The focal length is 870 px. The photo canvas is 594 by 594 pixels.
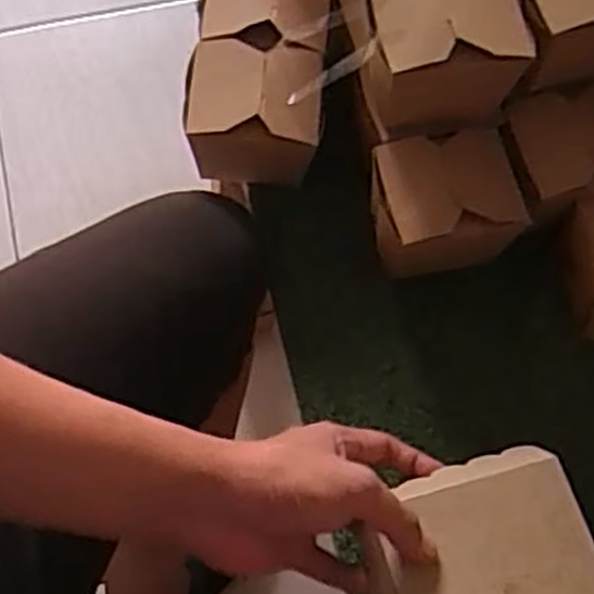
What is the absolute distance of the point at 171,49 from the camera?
1287mm

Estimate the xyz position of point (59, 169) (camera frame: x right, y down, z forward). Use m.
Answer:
(-0.336, -0.180, 1.220)

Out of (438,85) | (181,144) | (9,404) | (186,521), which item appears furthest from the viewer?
(181,144)

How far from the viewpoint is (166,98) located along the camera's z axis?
1263mm

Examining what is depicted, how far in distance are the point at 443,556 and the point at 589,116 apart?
13.42 inches

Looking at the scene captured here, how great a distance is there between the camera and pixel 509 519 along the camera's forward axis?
519 mm

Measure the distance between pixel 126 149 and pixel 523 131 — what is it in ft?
2.386

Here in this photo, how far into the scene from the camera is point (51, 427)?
1.345ft

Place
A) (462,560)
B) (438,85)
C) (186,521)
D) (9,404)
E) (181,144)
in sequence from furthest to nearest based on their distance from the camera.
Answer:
1. (181,144)
2. (438,85)
3. (462,560)
4. (186,521)
5. (9,404)

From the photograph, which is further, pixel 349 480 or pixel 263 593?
pixel 263 593

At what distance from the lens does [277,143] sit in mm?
637

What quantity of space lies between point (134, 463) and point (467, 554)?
0.207 m

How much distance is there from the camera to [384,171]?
0.630 metres

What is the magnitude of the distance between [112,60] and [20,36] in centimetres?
14.8

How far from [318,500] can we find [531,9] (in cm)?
36.6

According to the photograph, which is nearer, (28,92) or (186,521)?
(186,521)

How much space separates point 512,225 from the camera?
622mm

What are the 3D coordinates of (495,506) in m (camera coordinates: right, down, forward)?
(0.118, 0.125, 0.522)

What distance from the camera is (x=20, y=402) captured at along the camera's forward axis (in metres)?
0.405

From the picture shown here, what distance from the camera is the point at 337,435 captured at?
518 mm

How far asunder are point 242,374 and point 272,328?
17.57 inches

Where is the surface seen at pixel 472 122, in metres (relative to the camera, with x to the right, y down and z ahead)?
(0.129, -0.129, 0.639)

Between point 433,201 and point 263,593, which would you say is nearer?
point 433,201
